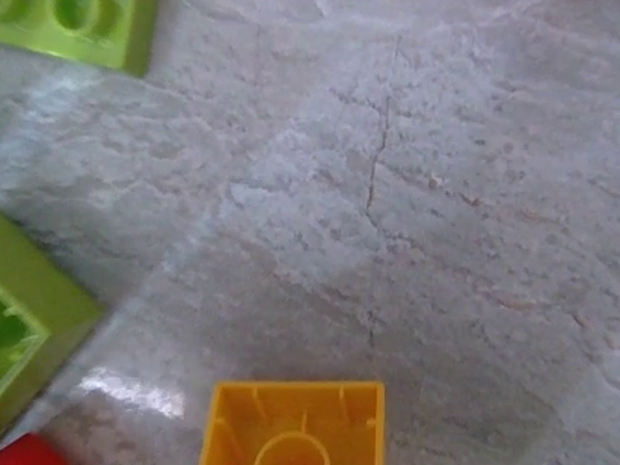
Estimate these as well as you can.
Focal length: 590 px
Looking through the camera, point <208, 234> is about 116 mm away.
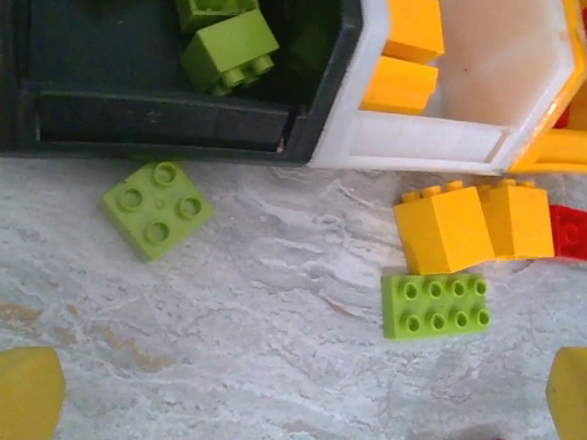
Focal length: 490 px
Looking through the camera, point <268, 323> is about 225 mm away.
